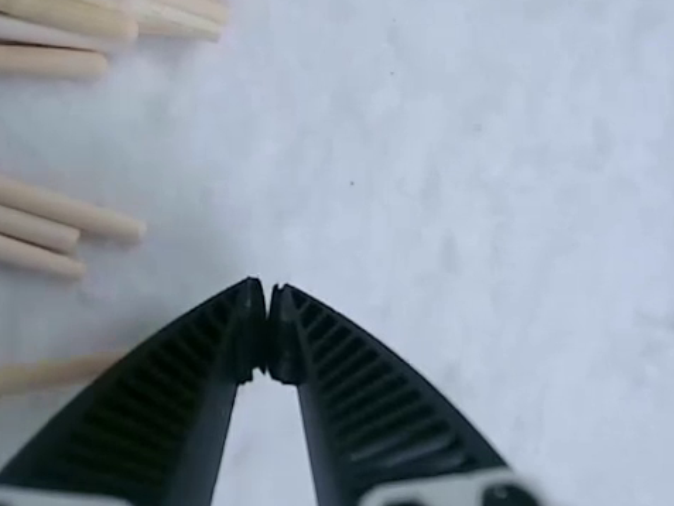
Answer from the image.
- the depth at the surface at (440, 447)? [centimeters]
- roughly 9.2 cm
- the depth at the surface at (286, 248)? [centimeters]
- roughly 16.4 cm
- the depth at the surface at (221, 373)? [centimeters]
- roughly 11.3 cm
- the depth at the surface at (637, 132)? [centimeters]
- roughly 20.2 cm
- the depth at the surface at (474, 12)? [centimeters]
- roughly 18.4 cm
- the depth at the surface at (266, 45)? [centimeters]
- roughly 16.4 cm
